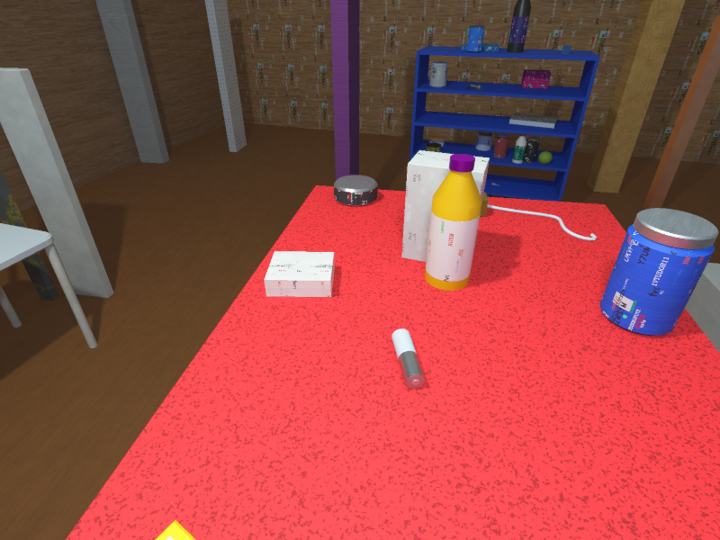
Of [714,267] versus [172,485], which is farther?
[714,267]

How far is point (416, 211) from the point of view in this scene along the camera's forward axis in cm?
60.2

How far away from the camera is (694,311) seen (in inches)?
58.52

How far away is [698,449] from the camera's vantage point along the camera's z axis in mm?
373

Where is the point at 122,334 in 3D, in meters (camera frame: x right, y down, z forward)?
(-0.911, 0.247, 1.632)

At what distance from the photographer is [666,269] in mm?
449

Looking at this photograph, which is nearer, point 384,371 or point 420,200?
point 384,371

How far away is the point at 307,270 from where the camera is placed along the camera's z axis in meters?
0.567

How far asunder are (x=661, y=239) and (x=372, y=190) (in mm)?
478

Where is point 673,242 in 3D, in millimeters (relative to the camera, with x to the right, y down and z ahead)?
(322, -28, 436)

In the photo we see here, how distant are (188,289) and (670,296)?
1799mm

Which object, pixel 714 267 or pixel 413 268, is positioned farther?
pixel 714 267

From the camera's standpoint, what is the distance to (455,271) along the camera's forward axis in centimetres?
56.0

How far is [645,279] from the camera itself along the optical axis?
1.526 feet

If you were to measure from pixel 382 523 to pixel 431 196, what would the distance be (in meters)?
0.400

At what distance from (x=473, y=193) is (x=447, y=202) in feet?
0.109

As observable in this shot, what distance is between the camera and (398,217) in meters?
0.771
